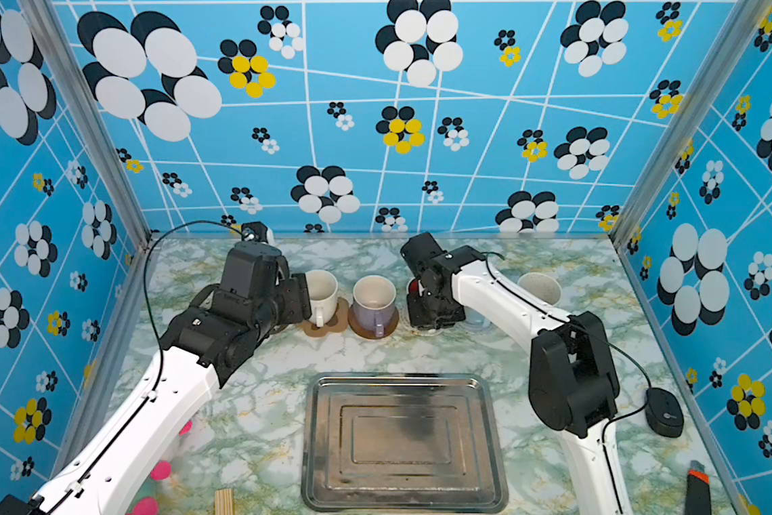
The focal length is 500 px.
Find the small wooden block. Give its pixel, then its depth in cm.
(223, 499), 82.6 cm
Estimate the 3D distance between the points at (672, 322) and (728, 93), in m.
0.46
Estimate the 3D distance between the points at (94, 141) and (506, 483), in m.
1.02
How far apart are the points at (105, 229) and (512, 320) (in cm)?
90.5
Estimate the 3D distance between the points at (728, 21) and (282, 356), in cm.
101.1
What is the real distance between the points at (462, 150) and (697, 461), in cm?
73.5
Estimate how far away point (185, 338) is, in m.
0.53
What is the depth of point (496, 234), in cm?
127.4
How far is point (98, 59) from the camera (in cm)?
92.7
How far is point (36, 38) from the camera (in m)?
0.85
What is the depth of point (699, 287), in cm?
99.8
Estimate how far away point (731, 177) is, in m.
0.92
